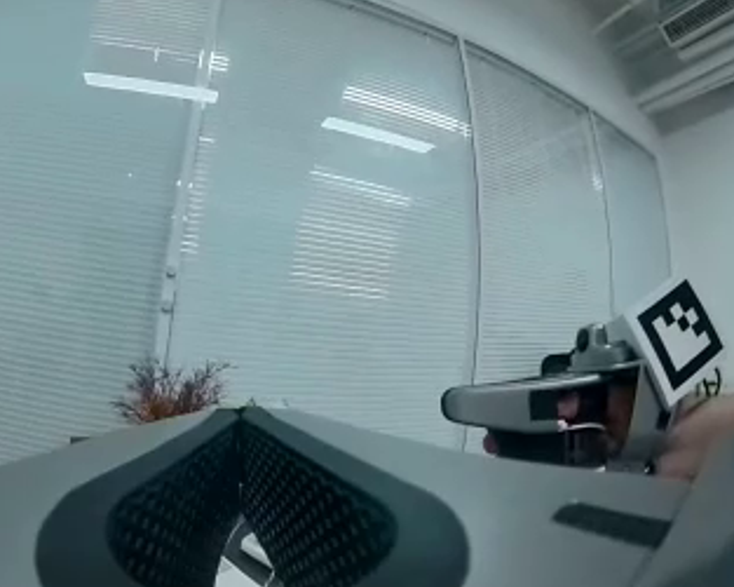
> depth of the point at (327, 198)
1087 millimeters.
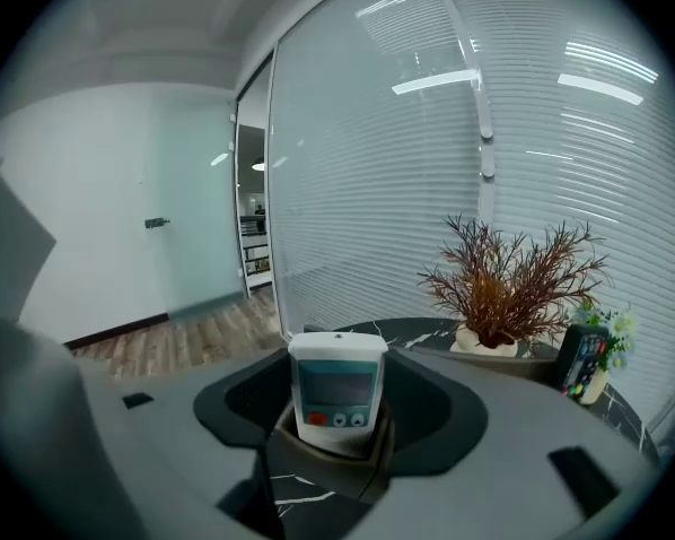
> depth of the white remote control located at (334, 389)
92 millimeters.
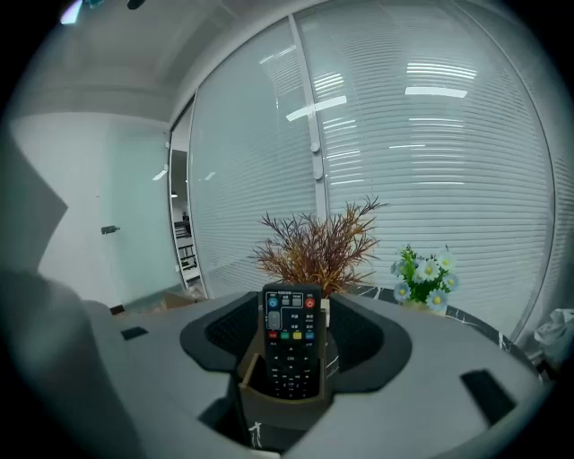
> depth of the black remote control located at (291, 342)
98 millimeters.
